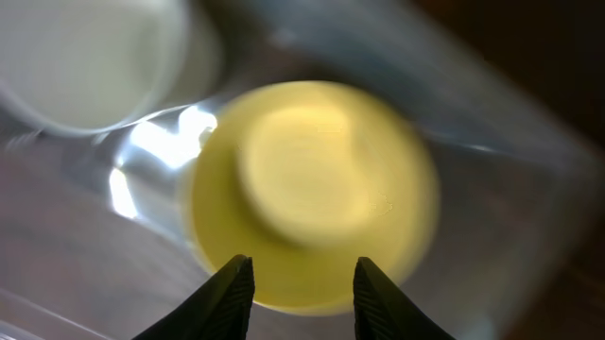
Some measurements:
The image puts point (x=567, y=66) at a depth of 7.9 inches.
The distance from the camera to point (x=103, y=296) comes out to 9.2 inches.
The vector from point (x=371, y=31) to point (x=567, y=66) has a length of 5.2 inches.
